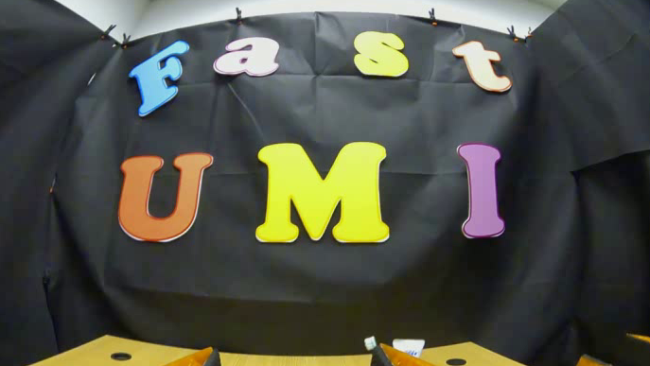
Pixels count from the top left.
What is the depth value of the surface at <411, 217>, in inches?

20 inches

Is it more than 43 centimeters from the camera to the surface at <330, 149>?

yes

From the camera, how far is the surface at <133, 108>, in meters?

0.55 meters

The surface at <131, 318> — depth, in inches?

17 inches

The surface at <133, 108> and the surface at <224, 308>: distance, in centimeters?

52 centimeters

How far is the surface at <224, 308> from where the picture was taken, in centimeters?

46 centimeters

